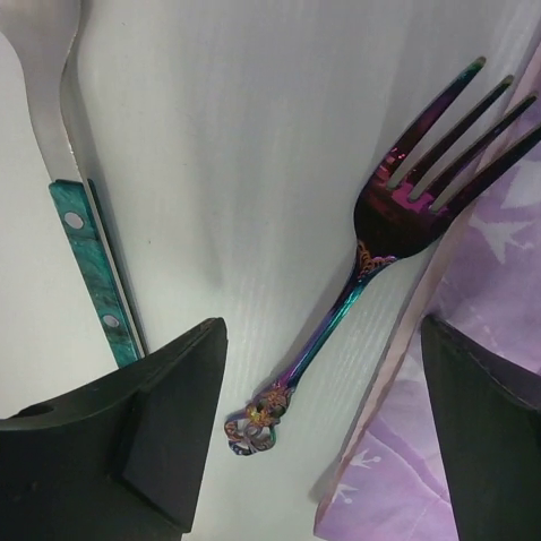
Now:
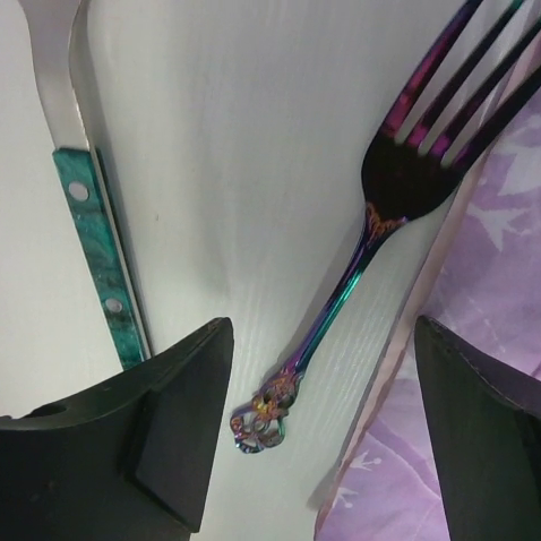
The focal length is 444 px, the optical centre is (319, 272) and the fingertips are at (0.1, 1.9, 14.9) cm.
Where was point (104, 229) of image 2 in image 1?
[99, 254]
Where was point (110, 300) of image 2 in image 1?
[107, 316]
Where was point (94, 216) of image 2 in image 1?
[89, 243]
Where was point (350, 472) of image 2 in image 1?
[350, 469]
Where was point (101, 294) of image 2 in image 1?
[99, 311]
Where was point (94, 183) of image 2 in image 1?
[88, 214]
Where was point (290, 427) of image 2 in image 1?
[281, 433]
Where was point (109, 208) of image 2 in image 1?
[103, 235]
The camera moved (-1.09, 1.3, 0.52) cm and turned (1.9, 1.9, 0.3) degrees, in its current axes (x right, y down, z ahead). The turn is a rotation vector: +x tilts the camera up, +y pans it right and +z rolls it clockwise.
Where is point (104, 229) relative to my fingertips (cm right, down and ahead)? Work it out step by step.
Match in image 1: (99, 254)
Lens distortion: small
Corrected for the turn = (99, 254) rotated by (-1.9, -1.9, -0.3) degrees = (80, 270)
Disparity in y = 270 - 229 = 41 px
Pixels from centre = 270 - 272 = -2 px
Depth = (focal length · move down - pixels from centre · move ahead) / disparity = (444 · 1.3 - (-2) · 0.52) / 41 = (577.2 - (-1.04)) / 41 = 578.24 / 41 = 14.1 cm
Right of the camera = (x - centre x) · depth / focal length = (104 - 319) · 14.1 / 444 = -6.8 cm
Down from the camera = (y - centre y) · depth / focal length = (229 - 272) · 14.1 / 444 = -1.4 cm
Offset = (right, down, depth) - fingertips = (-6.8, -1.4, 14.1) - (0.1, 1.9, 14.9) = (-6.9, -3.3, -0.8) cm
Between the fingers? no
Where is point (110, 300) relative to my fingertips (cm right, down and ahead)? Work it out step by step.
Match in image 1: (107, 316)
Lens distortion: small
Corrected for the turn = (107, 316) rotated by (-1.9, -1.9, -0.3) degrees = (88, 333)
Disparity in y = 333 - 300 = 33 px
Pixels from centre = 333 - 272 = 61 px
Depth = (focal length · move down - pixels from centre · move ahead) / disparity = (444 · 1.3 - 61 · 0.52) / 33 = (577.2 - 31.72) / 33 = 545.48 / 33 = 16.5 cm
Right of the camera = (x - centre x) · depth / focal length = (110 - 319) · 16.5 / 444 = -7.8 cm
Down from the camera = (y - centre y) · depth / focal length = (300 - 272) · 16.5 / 444 = 1.0 cm
Offset = (right, down, depth) - fingertips = (-7.8, 1.0, 16.5) - (0.1, 1.9, 14.9) = (-7.9, -0.9, 1.6) cm
Between the fingers? no
